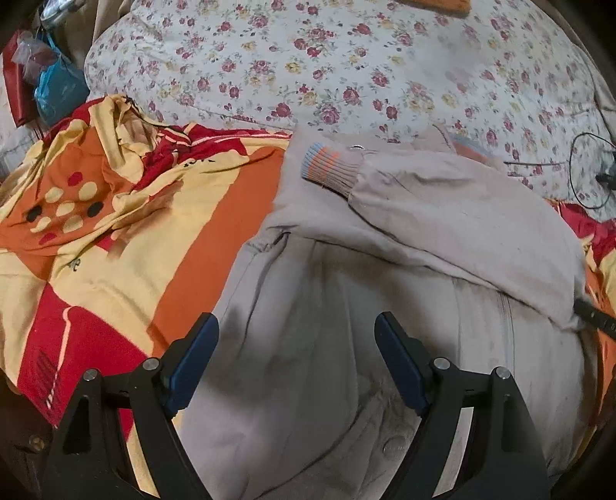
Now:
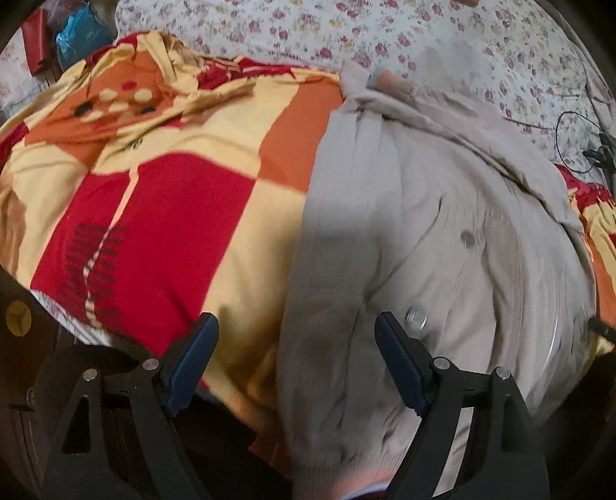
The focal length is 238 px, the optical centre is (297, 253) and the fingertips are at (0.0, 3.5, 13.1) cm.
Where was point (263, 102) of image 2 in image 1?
[183, 216]
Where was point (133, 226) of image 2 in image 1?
[71, 372]
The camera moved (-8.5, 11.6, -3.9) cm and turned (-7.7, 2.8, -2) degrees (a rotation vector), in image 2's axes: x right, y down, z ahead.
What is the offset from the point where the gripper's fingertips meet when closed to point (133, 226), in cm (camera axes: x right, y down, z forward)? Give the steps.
Match in image 1: (71, 372)
Lens distortion: too large to triangulate
Depth ~ 16.5 cm
Right of the camera ~ -13.8 cm
Down from the camera ~ -2.3 cm
Offset = (right, down, depth) - fingertips = (-13.8, -2.3, 16.5) - (0.0, 3.5, 13.1) = (-13.8, -5.8, 3.4) cm
Would closing now pinch that exact spot? no
